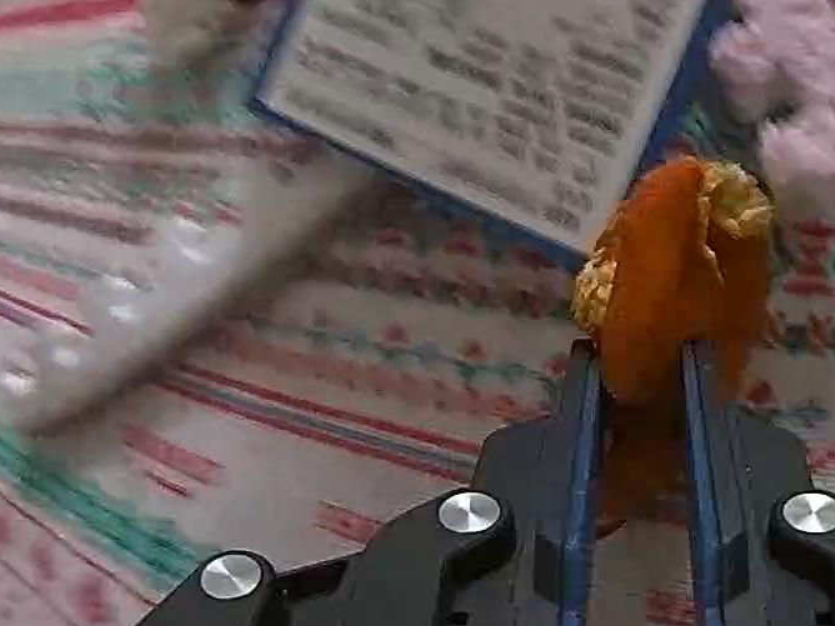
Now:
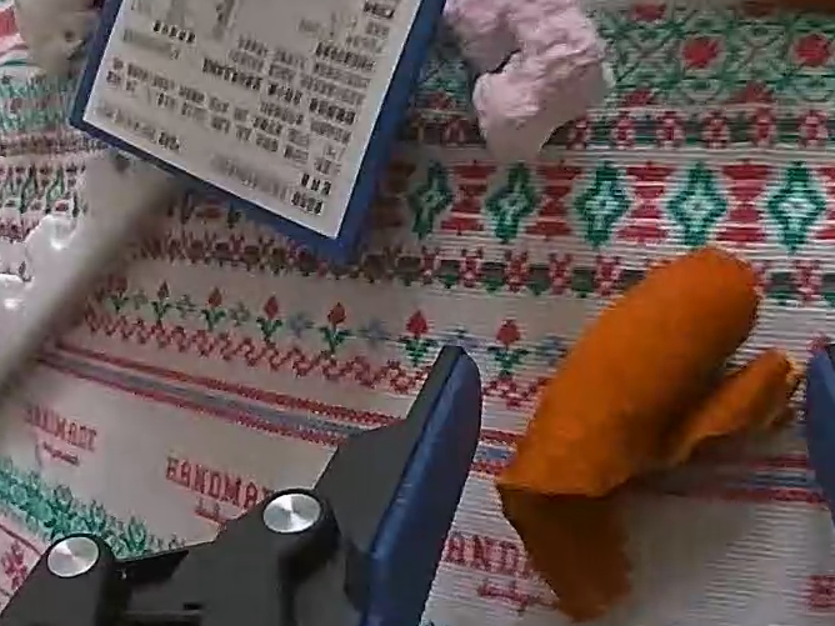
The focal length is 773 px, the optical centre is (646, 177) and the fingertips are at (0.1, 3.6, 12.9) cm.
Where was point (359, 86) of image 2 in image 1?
[628, 96]
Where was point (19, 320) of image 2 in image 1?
[131, 330]
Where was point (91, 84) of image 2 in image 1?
[270, 64]
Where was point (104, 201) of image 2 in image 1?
[255, 209]
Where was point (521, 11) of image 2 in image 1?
[801, 63]
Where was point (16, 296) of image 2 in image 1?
[128, 304]
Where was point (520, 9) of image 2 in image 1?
[799, 60]
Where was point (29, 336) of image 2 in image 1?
[145, 350]
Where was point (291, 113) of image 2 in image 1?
[542, 116]
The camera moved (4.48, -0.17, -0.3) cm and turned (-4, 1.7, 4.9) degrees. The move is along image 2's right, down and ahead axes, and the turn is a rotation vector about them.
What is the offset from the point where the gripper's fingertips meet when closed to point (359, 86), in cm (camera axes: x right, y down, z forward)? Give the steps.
Same point in image 1: (628, 96)
Lens distortion: small
Without the rotation = (628, 96) rotated by (4, -1.7, -4.9) degrees = (596, 44)
Parallax in x = 596 - 359 = 237 px
Pixels from centre = 596 - 646 = -50 px
Depth = (focal length * move right - pixels from centre * move ahead) / parallax = (773 * 4.48 - (-50) * (-0.3)) / 237 = (3463.04 - 15) / 237 = 3448.04 / 237 = 14.5 cm
Right of the camera: about -5.7 cm
Down from the camera: about -1.8 cm
Offset = (right, down, depth) - fingertips = (-5.7, -1.8, 14.5) - (0.1, 3.6, 12.9) = (-5.8, -5.4, 1.6) cm
Between the fingers? no
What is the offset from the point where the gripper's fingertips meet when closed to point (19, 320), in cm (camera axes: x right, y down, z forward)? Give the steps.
Same point in image 1: (131, 330)
Lens distortion: too large to triangulate
Depth by eye: about 15.6 cm
Right of the camera: about -17.1 cm
Down from the camera: about 3.9 cm
Offset = (right, down, depth) - fingertips = (-17.1, 3.9, 15.6) - (0.1, 3.6, 12.9) = (-17.2, 0.3, 2.7) cm
Between the fingers? no
